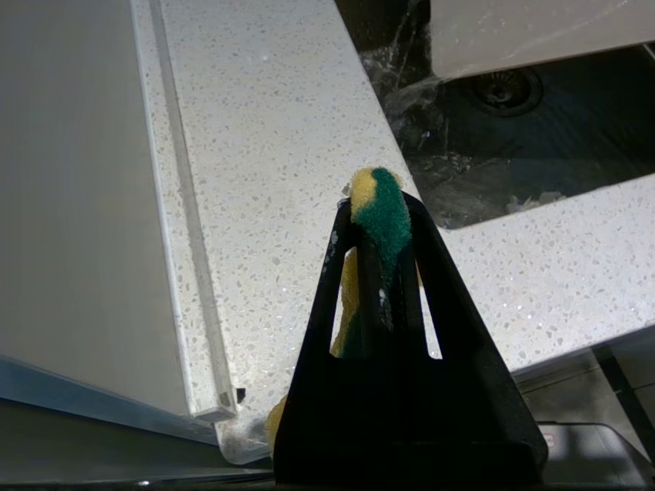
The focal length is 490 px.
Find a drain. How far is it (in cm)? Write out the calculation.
Position in the image: (507, 90)
Edges: (474, 99), (542, 87)
Span in pixels = √((542 − 474)² + (99 − 87)²) = 69 px
True span ≈ 10.4 cm
Distance = focal length × true span ÷ span in pixels = 490 × 10.4 ÷ 69 = 73.9 cm
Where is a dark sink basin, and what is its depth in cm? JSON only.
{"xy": [554, 129], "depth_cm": 66.4}
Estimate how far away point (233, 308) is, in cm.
31.2
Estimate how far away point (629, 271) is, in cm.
31.8
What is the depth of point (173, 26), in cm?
43.6
